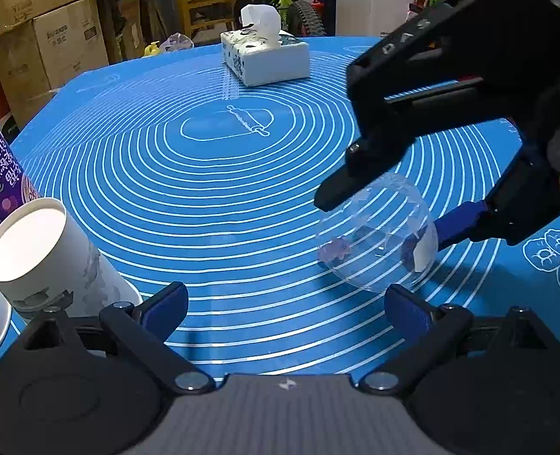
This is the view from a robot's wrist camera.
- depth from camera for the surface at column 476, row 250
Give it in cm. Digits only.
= 19
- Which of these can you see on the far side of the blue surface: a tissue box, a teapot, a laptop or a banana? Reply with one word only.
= Tissue
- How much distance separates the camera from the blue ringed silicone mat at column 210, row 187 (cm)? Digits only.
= 24
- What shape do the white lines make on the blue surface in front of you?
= Concentric rounded rings
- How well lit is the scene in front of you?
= The scene is brightly and fairly evenly lit, so the table and the things on it show clearly.
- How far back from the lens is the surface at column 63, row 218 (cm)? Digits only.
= 11
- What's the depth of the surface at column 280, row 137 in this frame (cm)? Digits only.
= 29
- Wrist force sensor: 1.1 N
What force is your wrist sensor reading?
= 1.1 N
